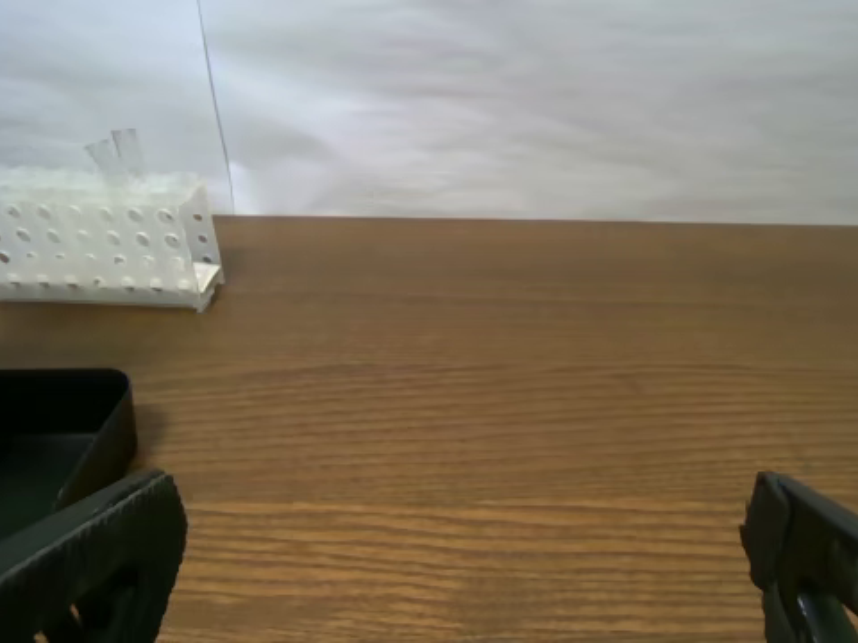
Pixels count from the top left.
what's the side-to-side gap from the fingers to the black tray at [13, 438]
Report lengths in m. Number only. Count right as positive.
-0.265
Is the gripper going to be short of the black tray even after moving 0.33 meters in the direction it points? Reply YES or NO.
NO
